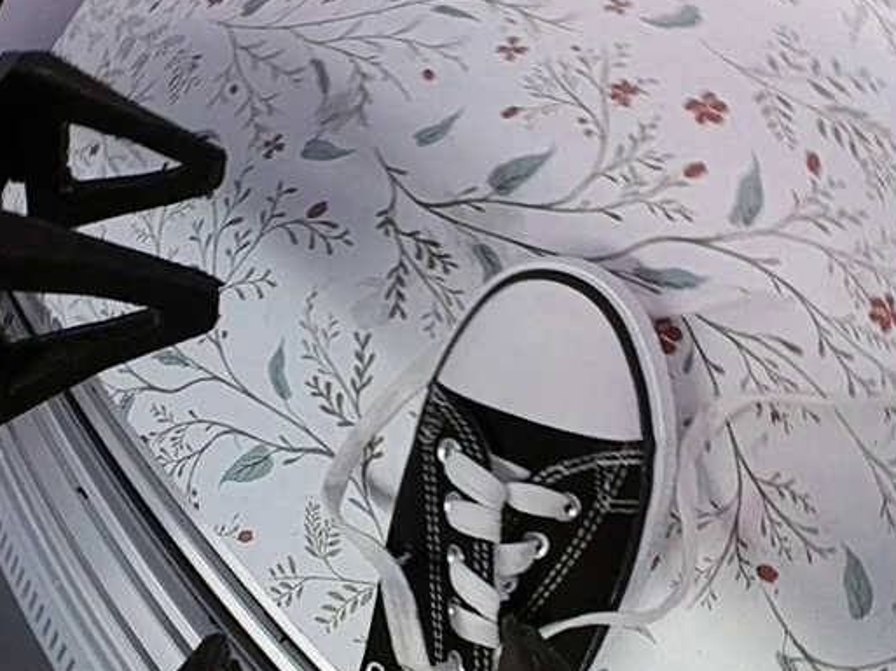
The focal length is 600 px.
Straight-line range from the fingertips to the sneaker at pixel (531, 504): 9.1 cm.
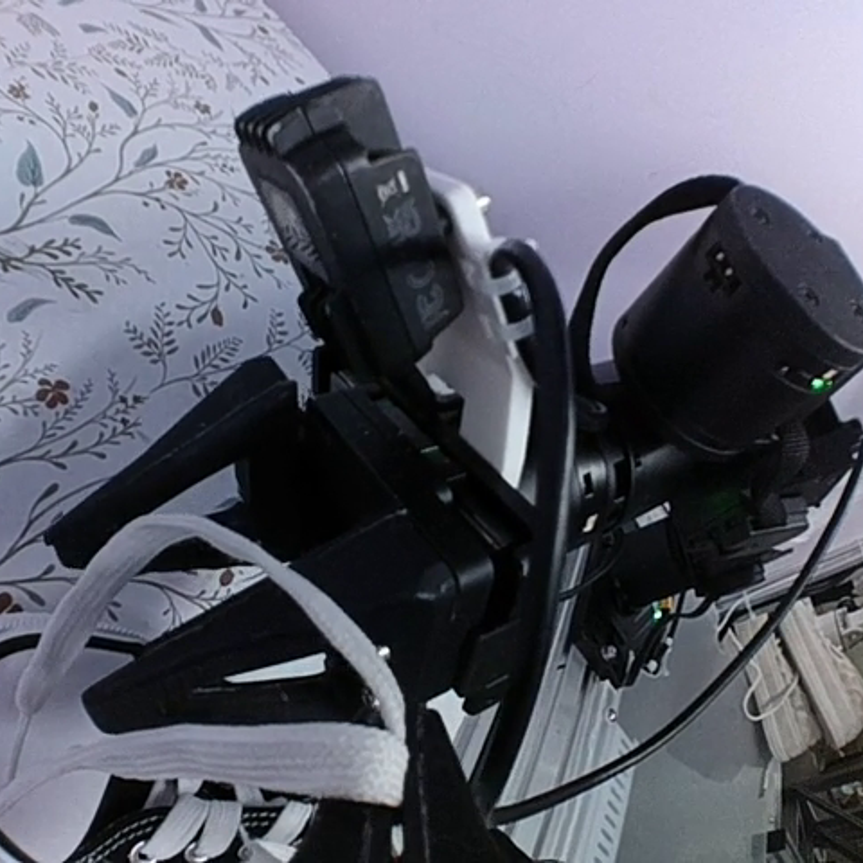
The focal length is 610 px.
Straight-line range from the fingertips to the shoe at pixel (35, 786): 9.1 cm.
